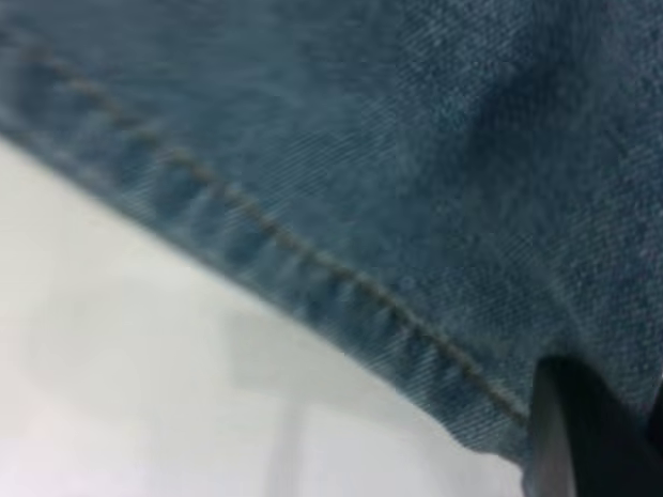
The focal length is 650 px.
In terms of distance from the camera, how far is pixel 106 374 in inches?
6.88

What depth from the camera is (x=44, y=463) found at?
0.187 meters

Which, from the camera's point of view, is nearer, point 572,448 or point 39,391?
point 572,448

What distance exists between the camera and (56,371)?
0.176 metres

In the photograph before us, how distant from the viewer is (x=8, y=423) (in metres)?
0.185

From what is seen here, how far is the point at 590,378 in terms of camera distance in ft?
0.379

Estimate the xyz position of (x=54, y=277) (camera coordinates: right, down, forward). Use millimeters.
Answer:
(-71, 7, 170)

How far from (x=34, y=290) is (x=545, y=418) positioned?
0.129 m

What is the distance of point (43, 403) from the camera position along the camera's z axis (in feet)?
0.594

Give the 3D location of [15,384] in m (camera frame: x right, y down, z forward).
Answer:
(-0.086, 0.037, 0.180)

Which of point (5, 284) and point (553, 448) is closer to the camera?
point (553, 448)

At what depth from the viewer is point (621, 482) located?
87 millimetres

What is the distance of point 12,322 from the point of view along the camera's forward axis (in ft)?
0.572

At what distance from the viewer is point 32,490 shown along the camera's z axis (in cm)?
19.0

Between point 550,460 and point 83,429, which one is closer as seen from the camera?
point 550,460

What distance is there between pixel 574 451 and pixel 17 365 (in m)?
0.146

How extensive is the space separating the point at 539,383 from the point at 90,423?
0.123m

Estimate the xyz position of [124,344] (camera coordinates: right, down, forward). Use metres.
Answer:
(-0.054, 0.025, 0.172)

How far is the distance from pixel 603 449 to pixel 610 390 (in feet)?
0.065

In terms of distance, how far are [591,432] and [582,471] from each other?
0.039ft
